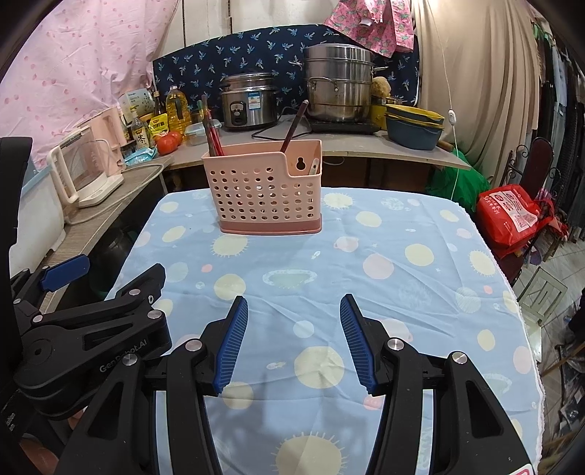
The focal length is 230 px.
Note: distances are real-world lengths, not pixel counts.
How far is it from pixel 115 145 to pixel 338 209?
743 mm

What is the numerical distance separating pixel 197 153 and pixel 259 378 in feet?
2.483

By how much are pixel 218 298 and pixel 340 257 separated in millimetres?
189

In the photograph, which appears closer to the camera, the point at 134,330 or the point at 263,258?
the point at 134,330

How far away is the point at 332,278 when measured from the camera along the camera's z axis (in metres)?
0.314

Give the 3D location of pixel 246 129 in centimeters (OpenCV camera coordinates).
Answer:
(-20.6, -50.6, 88.1)

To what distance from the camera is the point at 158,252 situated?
376 millimetres

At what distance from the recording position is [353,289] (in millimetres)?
297

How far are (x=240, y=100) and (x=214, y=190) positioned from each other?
0.656 meters

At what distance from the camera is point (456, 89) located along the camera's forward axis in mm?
723

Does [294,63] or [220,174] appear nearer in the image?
[220,174]

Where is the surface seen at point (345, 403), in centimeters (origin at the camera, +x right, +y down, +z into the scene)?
(5.2, 16.1, 18.6)

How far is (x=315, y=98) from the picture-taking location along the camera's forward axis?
73.5cm

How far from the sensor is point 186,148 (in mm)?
778

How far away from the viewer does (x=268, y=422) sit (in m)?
0.175

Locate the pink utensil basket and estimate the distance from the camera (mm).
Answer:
(263, 190), 344 mm

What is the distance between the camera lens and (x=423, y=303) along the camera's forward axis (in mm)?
266

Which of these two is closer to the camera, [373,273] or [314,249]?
[373,273]
